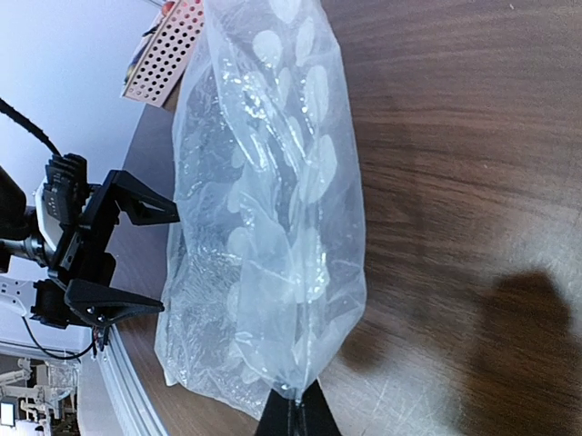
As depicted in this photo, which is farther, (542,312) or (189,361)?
(189,361)

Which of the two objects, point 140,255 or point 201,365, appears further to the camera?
point 140,255

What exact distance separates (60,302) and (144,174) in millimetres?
297

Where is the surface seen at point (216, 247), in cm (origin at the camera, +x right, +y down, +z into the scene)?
(-6.1, 2.4, 23.3)

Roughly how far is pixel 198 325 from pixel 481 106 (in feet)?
0.80

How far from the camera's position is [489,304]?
10.5 centimetres

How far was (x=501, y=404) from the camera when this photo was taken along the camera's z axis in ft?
0.29

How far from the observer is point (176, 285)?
0.26 metres

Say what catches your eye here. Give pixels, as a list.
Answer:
- bag [272, 227]

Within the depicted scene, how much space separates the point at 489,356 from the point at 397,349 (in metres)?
0.04

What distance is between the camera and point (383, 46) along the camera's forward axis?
0.18 metres

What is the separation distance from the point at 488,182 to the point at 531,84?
0.06 metres

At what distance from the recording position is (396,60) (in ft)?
0.55

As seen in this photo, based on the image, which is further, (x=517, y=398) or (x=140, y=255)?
(x=140, y=255)

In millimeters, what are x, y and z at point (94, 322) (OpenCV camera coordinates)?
(-175, 92, 218)

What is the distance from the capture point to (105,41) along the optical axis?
595 mm

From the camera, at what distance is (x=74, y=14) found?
1.695 ft

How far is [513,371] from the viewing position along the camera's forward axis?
0.09 meters
